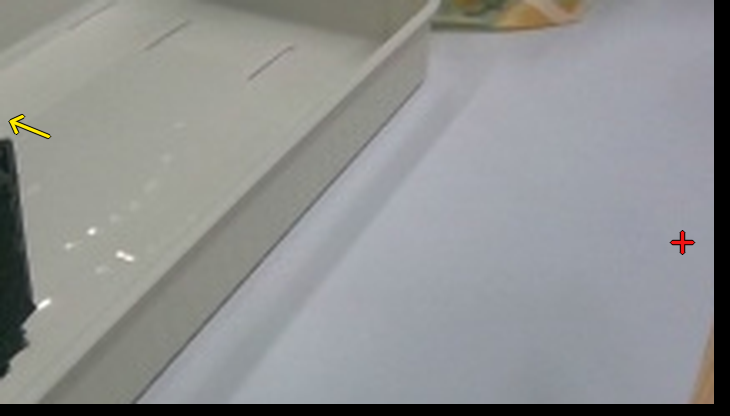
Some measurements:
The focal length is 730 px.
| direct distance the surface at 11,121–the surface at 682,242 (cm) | 26.9 |
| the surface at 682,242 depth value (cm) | 24.9 |
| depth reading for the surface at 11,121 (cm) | 30.6 |
